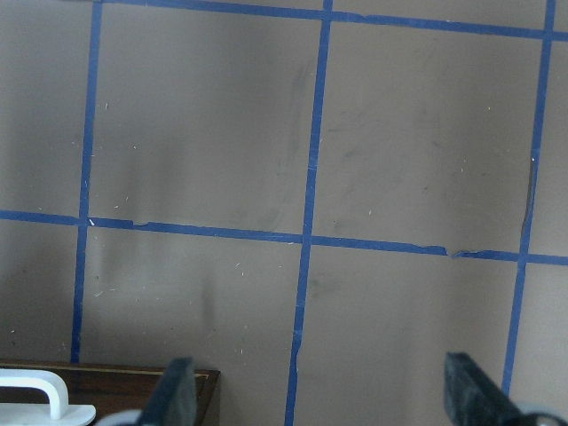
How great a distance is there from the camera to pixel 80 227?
44.9cm

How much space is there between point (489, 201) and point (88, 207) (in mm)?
435

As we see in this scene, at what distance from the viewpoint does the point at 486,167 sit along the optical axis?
0.443 meters

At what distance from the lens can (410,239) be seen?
449mm

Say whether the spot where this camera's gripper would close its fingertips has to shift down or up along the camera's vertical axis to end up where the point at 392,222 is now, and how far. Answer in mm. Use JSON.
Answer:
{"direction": "up", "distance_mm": 49}

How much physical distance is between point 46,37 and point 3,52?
0.050 meters

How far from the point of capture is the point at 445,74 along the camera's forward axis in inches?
17.20

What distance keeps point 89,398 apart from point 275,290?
21.7 cm

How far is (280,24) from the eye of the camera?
1.421ft

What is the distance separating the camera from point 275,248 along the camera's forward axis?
1.475 ft

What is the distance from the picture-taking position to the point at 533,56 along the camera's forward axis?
17.14 inches

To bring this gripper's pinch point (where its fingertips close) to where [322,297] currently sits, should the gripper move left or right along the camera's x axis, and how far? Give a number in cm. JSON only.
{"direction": "right", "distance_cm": 2.9}

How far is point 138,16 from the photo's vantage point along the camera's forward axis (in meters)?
0.433

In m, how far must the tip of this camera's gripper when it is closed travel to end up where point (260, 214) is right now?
0.295

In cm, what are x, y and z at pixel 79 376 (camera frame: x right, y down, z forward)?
(-21.9, 17.3, 43.7)

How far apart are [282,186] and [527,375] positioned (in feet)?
1.134

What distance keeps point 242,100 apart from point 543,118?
1.059 feet

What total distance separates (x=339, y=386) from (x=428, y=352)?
10.5 centimetres

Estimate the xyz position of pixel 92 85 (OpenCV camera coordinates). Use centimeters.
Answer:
(-20.5, -13.7, 43.8)

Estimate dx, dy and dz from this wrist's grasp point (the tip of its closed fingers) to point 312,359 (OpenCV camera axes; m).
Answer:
(0.019, 0.104, 0.297)

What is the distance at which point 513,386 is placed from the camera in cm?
45.9

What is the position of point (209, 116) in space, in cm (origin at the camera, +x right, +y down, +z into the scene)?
(-8.0, -10.4, 44.0)
